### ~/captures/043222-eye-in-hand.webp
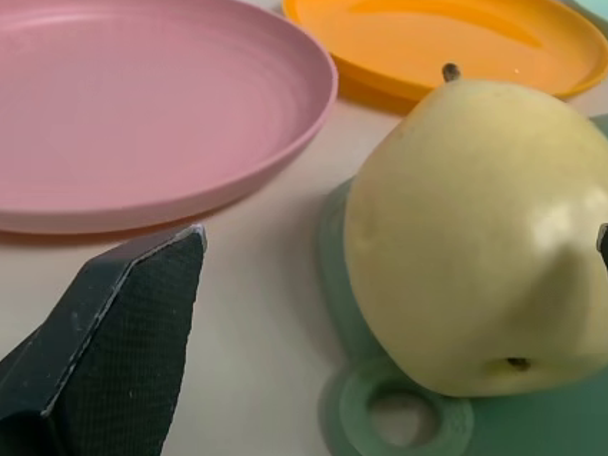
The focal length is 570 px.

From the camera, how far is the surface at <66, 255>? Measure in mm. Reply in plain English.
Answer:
Somewhere near 190 millimeters.
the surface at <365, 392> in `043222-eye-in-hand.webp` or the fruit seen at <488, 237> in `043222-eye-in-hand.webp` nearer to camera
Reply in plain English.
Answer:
That's the fruit seen at <488, 237> in `043222-eye-in-hand.webp`.
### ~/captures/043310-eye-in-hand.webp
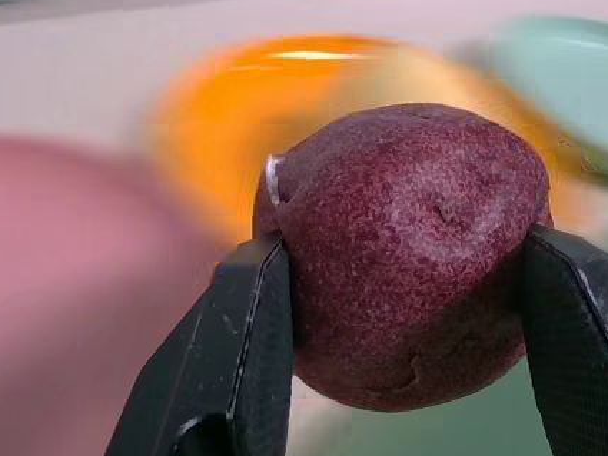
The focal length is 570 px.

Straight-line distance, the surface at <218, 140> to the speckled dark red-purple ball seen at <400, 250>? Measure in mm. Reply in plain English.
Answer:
Approximately 191 millimeters.
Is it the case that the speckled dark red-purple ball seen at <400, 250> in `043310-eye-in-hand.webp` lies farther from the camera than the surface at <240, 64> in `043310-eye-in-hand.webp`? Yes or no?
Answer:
no
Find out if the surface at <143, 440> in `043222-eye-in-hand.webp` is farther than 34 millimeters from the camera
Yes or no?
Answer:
yes
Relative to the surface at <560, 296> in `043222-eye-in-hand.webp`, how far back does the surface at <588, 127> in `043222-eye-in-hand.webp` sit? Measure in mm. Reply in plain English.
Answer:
Looks like 20 millimeters.
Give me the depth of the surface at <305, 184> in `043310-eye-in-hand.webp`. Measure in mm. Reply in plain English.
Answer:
Roughly 98 millimeters.
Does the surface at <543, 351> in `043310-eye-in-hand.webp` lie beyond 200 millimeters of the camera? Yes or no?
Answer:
no
